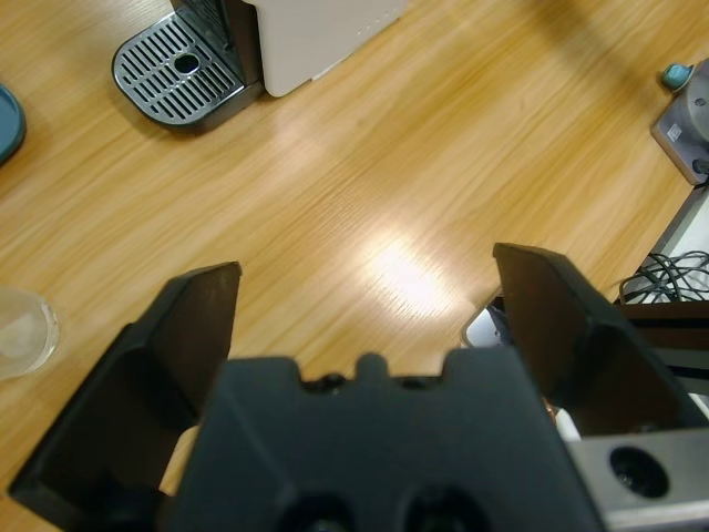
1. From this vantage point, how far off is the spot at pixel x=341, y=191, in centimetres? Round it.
Around 30 centimetres.
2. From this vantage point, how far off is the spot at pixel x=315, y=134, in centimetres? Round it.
Around 30 centimetres.
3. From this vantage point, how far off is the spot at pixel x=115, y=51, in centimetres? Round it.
Around 25 centimetres.
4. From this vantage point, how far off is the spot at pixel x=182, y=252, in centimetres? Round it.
Around 27 centimetres.
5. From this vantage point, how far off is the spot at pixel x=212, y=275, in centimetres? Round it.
Around 10 centimetres.
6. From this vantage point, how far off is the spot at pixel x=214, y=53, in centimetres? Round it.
Around 26 centimetres.
